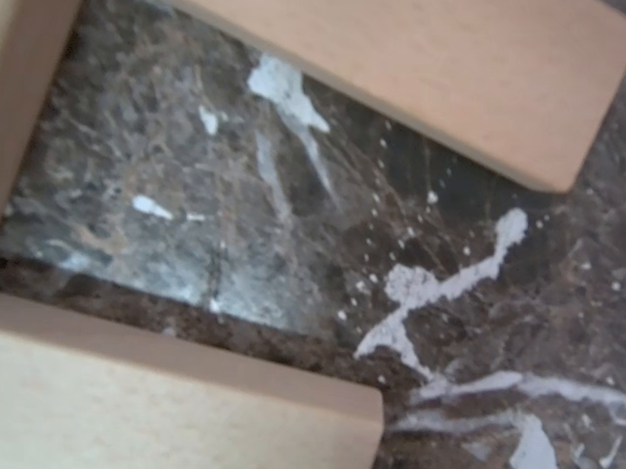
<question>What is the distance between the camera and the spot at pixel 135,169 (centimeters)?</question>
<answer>The spot at pixel 135,169 lies at roughly 9.3 centimeters from the camera.</answer>
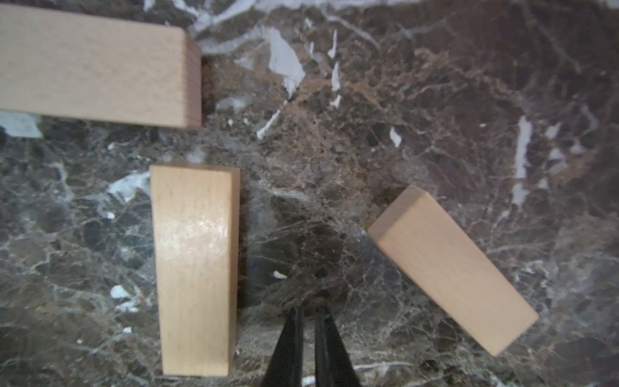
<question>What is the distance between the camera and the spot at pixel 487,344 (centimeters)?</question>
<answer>The spot at pixel 487,344 lies at roughly 10.8 centimeters from the camera.</answer>
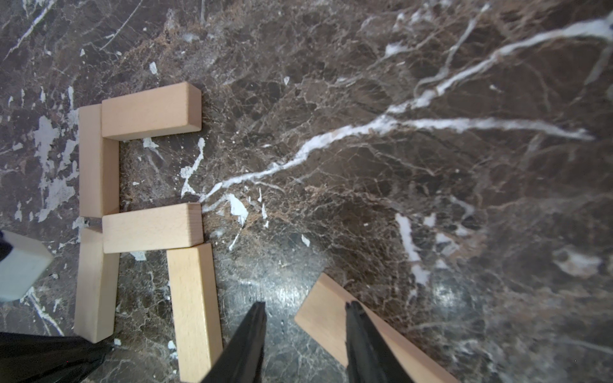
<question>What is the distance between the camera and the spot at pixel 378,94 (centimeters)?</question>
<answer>The spot at pixel 378,94 lies at roughly 12.7 centimeters from the camera.</answer>
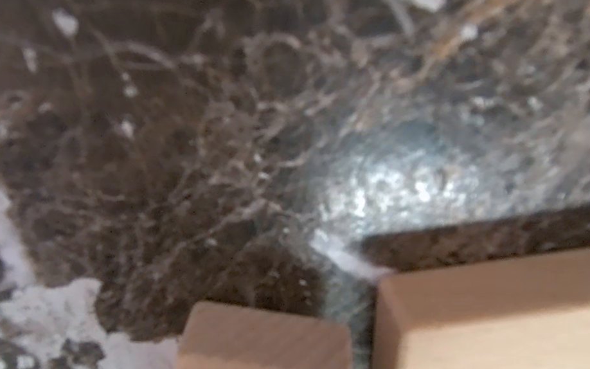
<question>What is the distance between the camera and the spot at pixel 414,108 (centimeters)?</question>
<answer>The spot at pixel 414,108 lies at roughly 6.7 centimeters from the camera.</answer>
